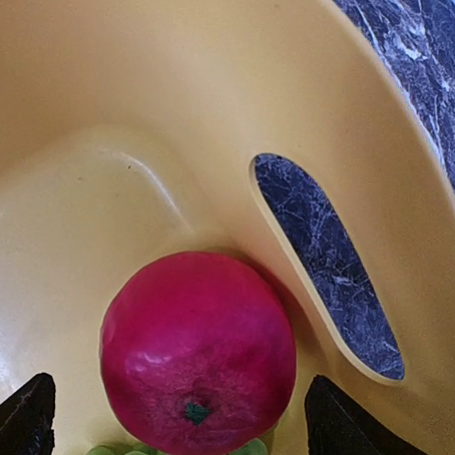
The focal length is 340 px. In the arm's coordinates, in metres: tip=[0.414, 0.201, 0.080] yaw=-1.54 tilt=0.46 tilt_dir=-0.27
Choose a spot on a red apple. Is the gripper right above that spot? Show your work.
Red apple: pixel (199, 350)
Spot straight below the gripper: (181, 397)
Offset right in the picture ≈ 0.005 m
Offset up in the picture ≈ 0.017 m
Picture right, in the arm's axes = (cos(yaw), sin(yaw)) = (cos(-1.54), sin(-1.54)) = (0.031, -1.000)
Picture up, in the arm's axes = (-sin(yaw), cos(yaw)) = (1.000, 0.031)
Move = offset right × picture right + offset up × picture up = 0.005 × (0.031, -1.000) + 0.017 × (1.000, 0.031) = (0.017, -0.004) m
Goal = tip + move = (0.414, 0.201) + (0.017, -0.004) = (0.431, 0.197) m
Length of the move = √(0.017² + (-0.004)²) = 0.017 m
Lined up (within 0.02 m)? 0.017 < 0.02, so yes
